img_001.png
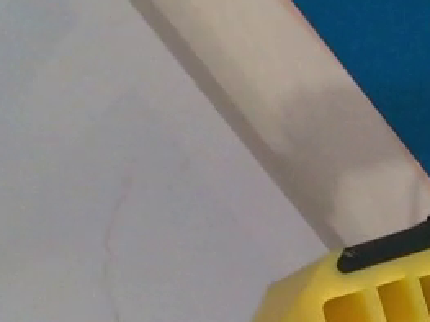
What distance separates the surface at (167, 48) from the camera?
about 79.6 cm

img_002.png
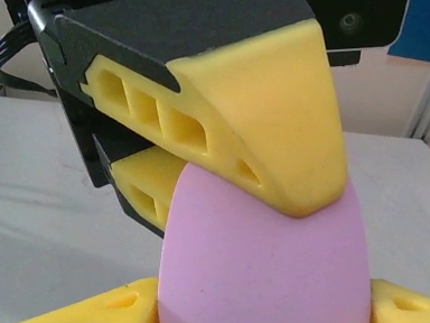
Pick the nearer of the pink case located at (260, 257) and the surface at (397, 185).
the pink case located at (260, 257)

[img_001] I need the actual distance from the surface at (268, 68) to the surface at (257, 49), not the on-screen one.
about 2.6 cm

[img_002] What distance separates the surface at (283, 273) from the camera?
about 7.9 cm

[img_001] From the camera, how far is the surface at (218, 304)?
about 56.0 cm

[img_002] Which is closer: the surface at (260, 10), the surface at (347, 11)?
the surface at (260, 10)

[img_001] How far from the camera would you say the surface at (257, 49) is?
about 79.2 cm

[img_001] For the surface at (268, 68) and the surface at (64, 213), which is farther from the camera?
the surface at (268, 68)

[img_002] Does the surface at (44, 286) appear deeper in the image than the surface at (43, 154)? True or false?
false

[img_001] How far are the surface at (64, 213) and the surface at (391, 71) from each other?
about 40.2 cm

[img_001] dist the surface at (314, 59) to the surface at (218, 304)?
about 33.7 cm

